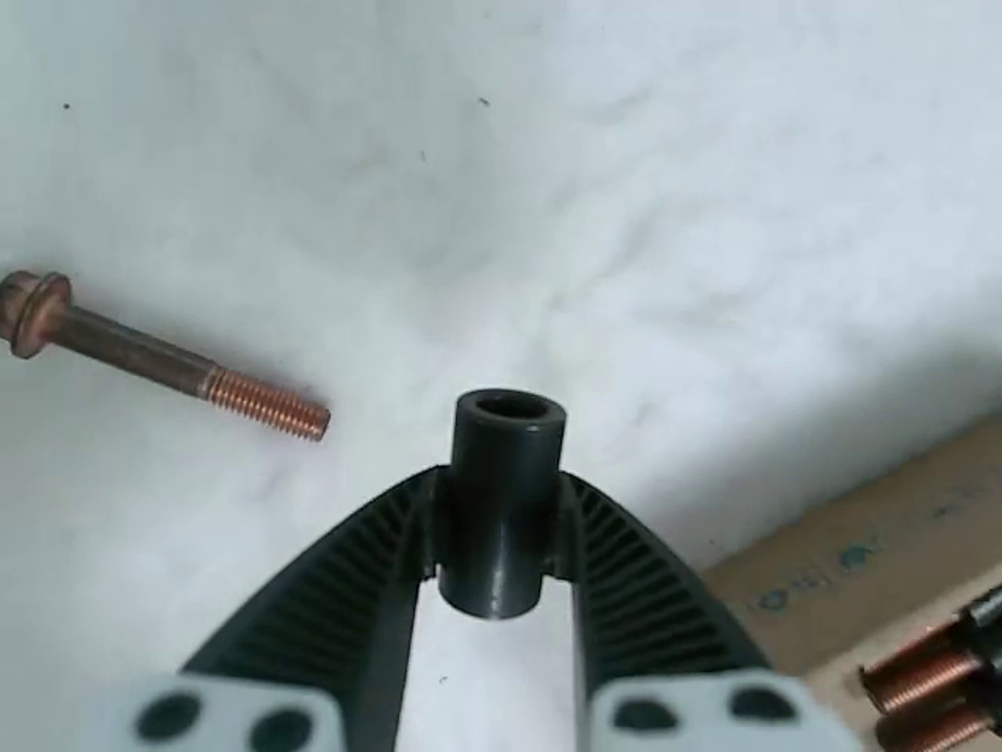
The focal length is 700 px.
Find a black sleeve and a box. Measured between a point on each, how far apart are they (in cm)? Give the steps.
Black sleeve: pixel (504, 498), depth ≈ 11.9 cm
Box: pixel (877, 566), depth ≈ 16.8 cm
Gap across the image ≈ 9.1 cm
Depth gap = 16.8 − 11.9 = 4.9 cm
Distance = √(gap across the image² + depth gap²) = √(9.1² + 4.9²) = 10.3 cm
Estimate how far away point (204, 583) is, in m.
0.18
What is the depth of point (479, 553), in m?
0.12
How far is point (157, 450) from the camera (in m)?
0.17
